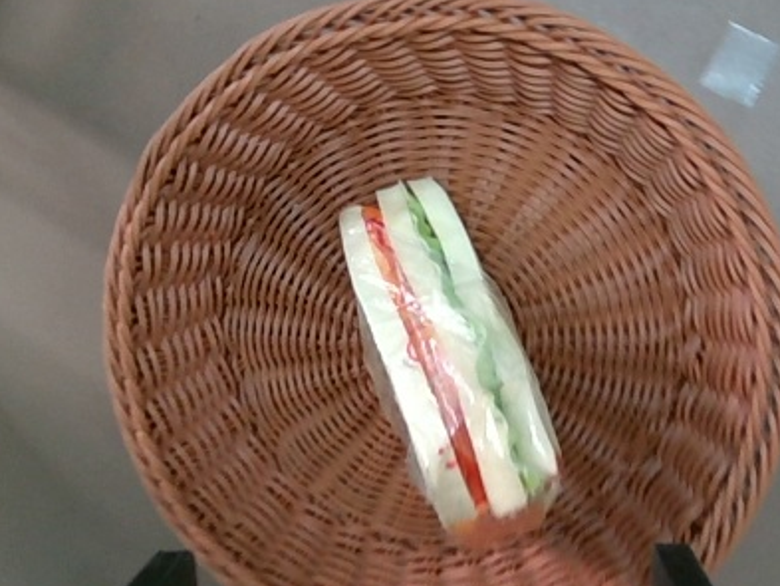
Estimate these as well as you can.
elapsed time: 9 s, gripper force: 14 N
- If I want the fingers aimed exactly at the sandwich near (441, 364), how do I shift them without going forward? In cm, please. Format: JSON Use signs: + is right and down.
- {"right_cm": 0.0, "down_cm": -0.1}
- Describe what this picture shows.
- A sandwich in clear wrapping lies in a round brown wicker basket on a greyish surface, with a small piece of clear material at the upper right.
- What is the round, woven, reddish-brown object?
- It is a wicker basket.
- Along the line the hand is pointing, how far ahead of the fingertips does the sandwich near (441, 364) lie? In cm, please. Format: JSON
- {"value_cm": 11.7}
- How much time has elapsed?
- 9 s
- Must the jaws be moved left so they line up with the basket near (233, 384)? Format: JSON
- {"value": true}
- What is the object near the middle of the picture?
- A wrapped sandwich
